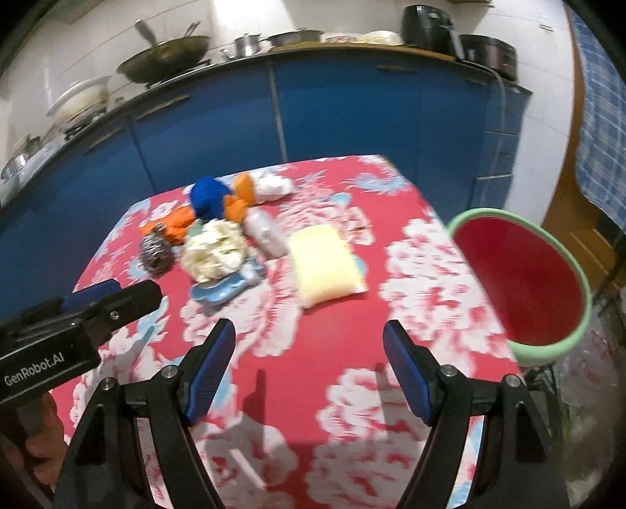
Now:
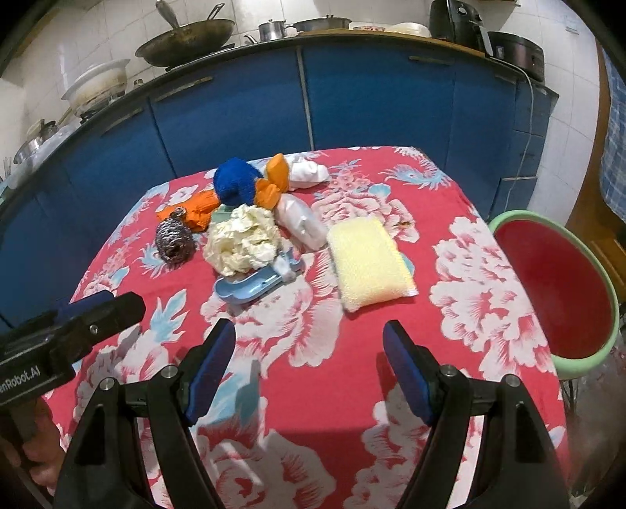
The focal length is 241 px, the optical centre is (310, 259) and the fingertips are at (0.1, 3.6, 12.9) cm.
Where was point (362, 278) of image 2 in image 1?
[317, 279]
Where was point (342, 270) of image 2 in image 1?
[300, 273]
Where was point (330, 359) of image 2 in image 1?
[289, 350]
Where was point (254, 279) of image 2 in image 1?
[224, 284]
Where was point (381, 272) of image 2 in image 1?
[336, 273]
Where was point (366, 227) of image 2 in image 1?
[323, 234]
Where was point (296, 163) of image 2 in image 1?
[263, 178]
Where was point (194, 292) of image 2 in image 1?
[174, 298]
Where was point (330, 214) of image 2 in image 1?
[294, 223]
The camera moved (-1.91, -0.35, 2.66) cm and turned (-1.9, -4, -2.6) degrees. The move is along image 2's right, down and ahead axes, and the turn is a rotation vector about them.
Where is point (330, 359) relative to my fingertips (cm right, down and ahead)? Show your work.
In image 1: (289, 350)
Lens distortion: too large to triangulate
Estimated depth ~ 14.5 cm
Right of the camera ~ 1.2 cm
Down from the camera ~ 6.4 cm
From the fingertips = (right, down, depth) - fingertips = (1.2, 6.4, 14.5) - (0.1, 3.6, 12.9) = (1.1, 2.8, 1.6) cm
If I closed now, would that point be between the fingertips? no
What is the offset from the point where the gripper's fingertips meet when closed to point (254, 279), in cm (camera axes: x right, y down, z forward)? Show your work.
In image 1: (224, 284)
Lens distortion: too large to triangulate
Estimated depth ~ 18.7 cm
Right of the camera ~ -4.5 cm
Down from the camera ~ 1.6 cm
From the fingertips = (right, down, depth) - fingertips = (-4.5, 1.6, 18.7) - (0.1, 3.6, 12.9) = (-4.6, -2.0, 5.8) cm
If I closed now, would that point be between the fingertips? no
